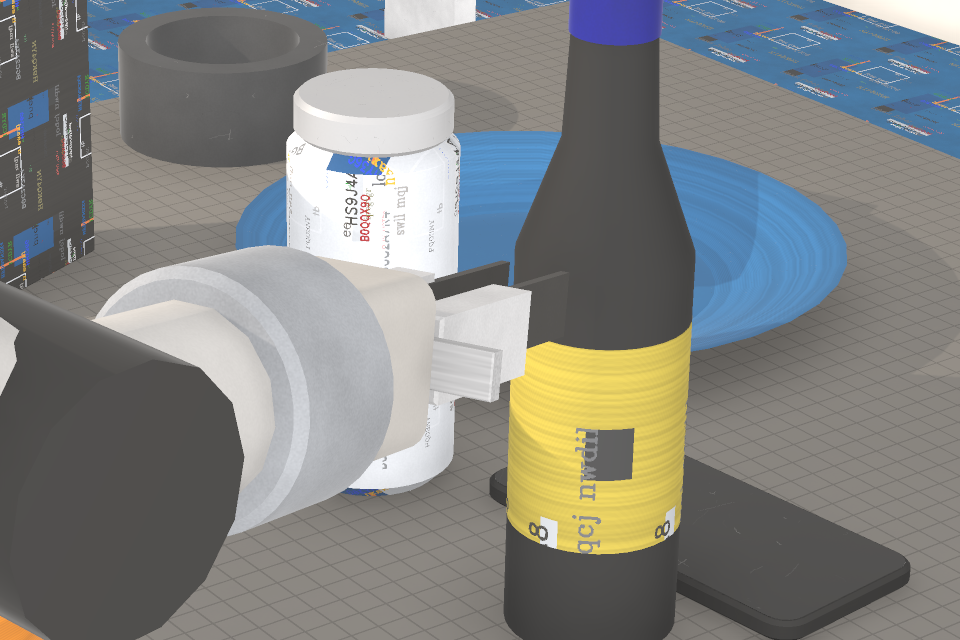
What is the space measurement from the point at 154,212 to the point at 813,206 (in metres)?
0.30

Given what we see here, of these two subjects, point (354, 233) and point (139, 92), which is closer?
point (354, 233)

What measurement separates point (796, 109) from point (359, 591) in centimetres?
56.0

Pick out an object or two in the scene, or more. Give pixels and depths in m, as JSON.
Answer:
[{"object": "bottle", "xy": [607, 357], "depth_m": 0.950}]

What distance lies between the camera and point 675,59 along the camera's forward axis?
1.58m

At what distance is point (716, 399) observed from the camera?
1.19m

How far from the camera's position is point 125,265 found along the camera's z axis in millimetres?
1301

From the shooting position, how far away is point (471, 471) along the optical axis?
112.2cm

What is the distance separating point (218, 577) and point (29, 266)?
0.915 feet

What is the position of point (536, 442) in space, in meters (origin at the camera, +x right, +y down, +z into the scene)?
(0.019, 0.041, 0.972)

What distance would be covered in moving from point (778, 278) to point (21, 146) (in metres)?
0.33

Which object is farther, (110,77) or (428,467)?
(110,77)

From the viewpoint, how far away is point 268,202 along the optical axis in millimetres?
1314

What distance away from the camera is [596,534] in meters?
0.98

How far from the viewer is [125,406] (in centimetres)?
66.6

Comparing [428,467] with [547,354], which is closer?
[547,354]

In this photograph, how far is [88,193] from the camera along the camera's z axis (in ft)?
4.27

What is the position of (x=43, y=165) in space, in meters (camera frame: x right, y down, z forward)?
(-0.189, -0.067, 1.266)
